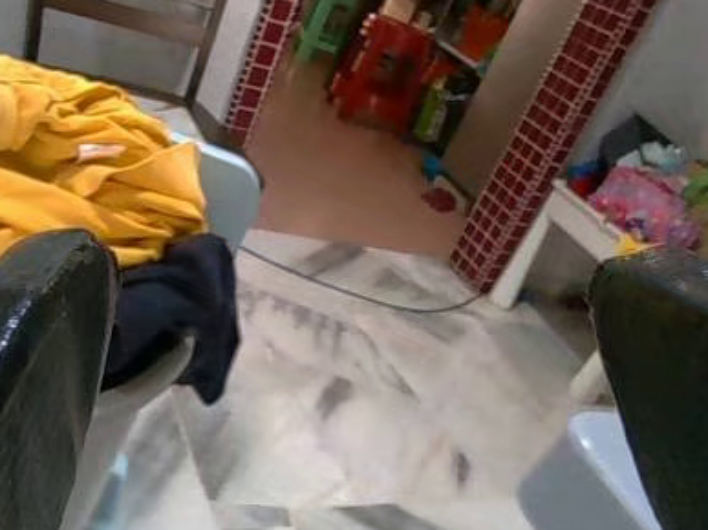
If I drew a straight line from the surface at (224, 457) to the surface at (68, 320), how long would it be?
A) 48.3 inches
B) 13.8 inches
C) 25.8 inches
A
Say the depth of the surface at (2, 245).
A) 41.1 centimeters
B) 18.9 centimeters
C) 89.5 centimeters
A
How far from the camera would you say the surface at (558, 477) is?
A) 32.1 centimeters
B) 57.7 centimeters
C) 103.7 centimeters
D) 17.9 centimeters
A
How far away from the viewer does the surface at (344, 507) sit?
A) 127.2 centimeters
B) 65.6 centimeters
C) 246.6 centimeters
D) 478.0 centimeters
A
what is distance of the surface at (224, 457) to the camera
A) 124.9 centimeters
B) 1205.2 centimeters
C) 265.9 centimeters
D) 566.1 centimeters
A
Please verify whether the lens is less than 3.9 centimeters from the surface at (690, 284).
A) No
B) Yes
A
